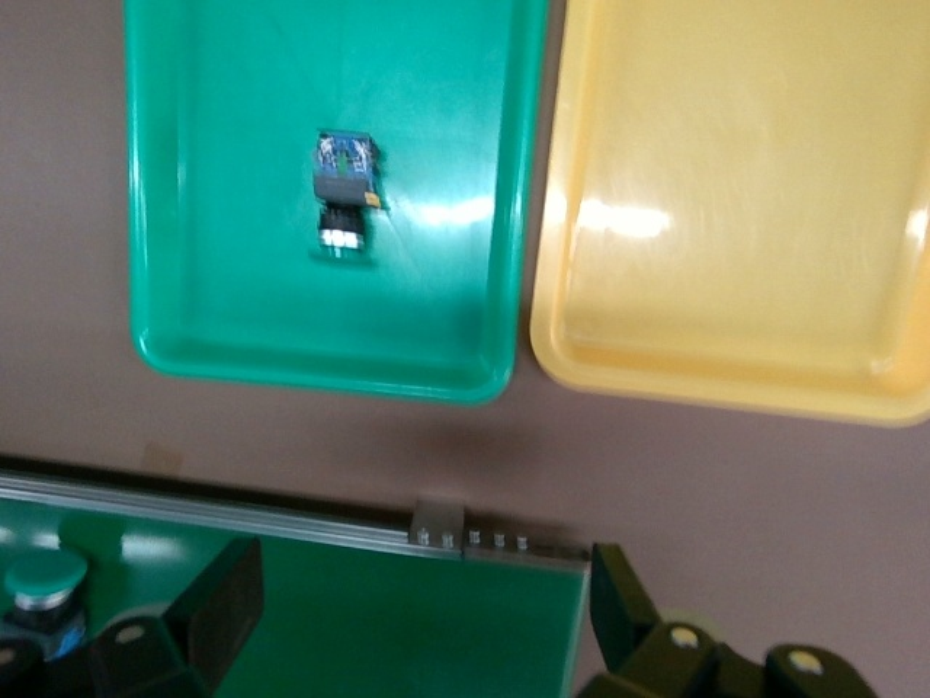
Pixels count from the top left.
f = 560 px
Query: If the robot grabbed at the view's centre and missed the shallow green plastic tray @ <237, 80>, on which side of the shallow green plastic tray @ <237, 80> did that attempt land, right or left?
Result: right
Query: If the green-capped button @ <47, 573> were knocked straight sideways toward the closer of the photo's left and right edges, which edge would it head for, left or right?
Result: left
